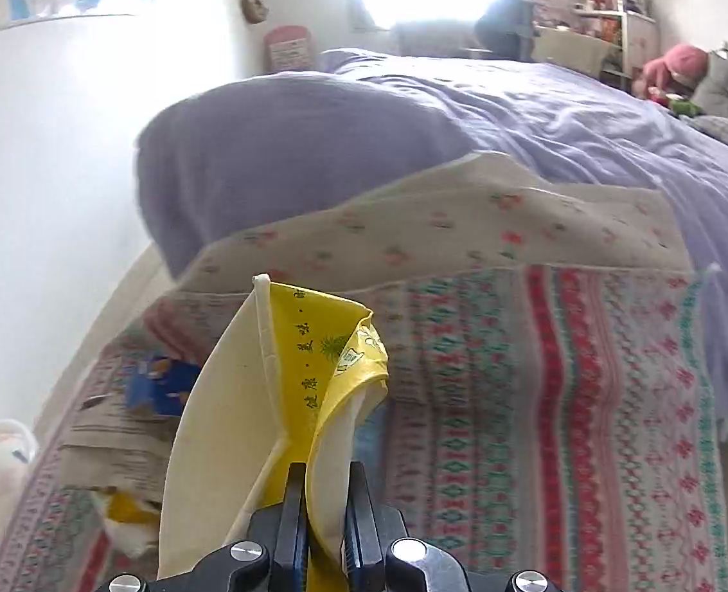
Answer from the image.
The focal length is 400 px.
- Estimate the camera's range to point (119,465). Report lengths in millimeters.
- Approx. 226 mm
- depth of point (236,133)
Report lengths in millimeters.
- Approx. 278 mm
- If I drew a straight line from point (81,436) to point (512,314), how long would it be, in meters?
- Approx. 0.327 m
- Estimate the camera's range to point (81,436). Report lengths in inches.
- Approx. 9.1 in
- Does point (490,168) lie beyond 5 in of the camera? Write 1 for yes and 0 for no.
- 1
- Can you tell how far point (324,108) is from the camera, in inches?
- Approx. 10.8 in
